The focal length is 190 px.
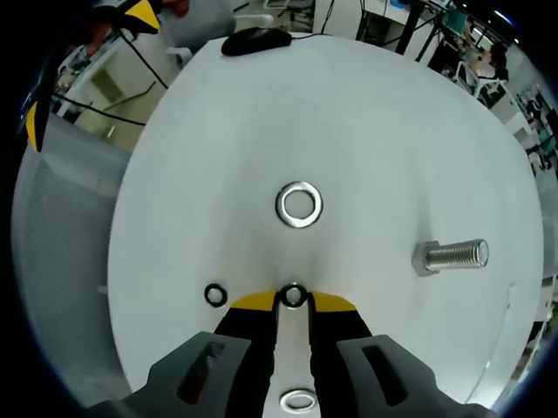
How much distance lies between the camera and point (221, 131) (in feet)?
0.501

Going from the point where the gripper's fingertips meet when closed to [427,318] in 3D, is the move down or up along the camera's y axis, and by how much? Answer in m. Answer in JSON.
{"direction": "down", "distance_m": 0.033}

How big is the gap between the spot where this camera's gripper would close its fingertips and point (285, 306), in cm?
1.0

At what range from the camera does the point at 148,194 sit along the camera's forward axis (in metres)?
0.139

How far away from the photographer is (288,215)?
0.132 meters

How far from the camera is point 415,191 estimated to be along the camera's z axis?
0.137m

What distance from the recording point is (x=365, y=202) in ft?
0.442

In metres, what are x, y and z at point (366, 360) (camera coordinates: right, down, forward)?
(0.029, 0.053, 0.046)

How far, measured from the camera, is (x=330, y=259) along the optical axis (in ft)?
0.409

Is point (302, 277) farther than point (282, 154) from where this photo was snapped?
No

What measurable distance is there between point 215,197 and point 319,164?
0.281 feet

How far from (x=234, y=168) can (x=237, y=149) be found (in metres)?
0.019

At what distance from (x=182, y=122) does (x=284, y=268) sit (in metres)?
0.177

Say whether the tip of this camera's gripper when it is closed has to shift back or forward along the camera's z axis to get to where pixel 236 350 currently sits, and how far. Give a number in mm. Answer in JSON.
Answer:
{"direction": "back", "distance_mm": 75}

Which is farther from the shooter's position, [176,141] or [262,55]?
[262,55]

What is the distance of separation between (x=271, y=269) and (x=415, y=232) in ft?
0.398

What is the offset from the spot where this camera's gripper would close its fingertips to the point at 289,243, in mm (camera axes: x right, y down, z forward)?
(-1, -40, 2)

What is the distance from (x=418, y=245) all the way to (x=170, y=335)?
225 millimetres

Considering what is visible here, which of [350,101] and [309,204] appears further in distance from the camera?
[350,101]

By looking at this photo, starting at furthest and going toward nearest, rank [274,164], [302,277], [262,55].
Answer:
[262,55] → [274,164] → [302,277]

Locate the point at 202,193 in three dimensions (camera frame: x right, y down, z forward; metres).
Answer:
(-0.066, -0.015, 0.138)

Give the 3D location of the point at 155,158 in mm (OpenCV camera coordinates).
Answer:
(-132, -55, 149)

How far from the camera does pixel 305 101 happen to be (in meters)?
0.160

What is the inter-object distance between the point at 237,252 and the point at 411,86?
0.315m

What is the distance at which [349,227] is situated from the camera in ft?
0.427

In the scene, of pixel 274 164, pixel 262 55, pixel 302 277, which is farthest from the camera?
pixel 262 55

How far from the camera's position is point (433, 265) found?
0.334ft
